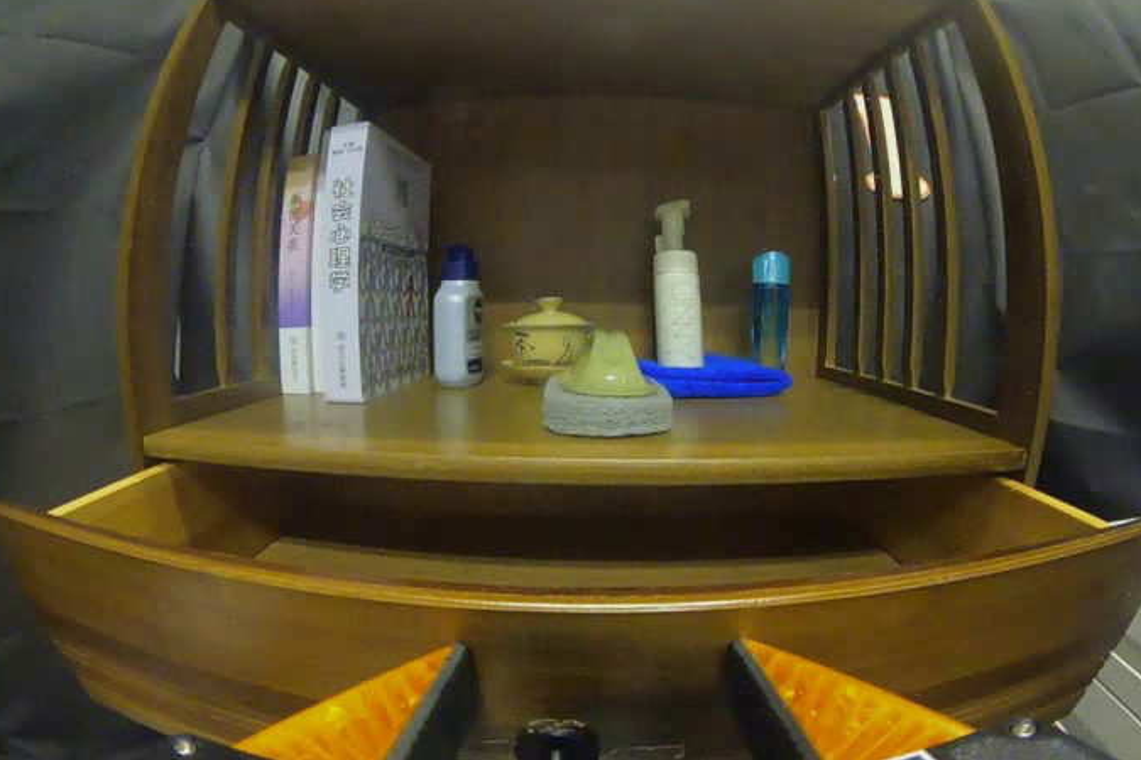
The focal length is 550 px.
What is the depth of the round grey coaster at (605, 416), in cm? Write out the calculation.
True span ≈ 7.3 cm
Opposite edges: (543, 404), (669, 413)
Apparent span = sqrt((669 - 543)^2 + (413 - 404)^2) = 126 px
Distance from the camera = focal length * true span / apparent span = 550 * 7.3 / 126 = 31.9 cm
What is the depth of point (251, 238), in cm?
36.9
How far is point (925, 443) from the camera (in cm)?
28.4
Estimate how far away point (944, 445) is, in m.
0.279
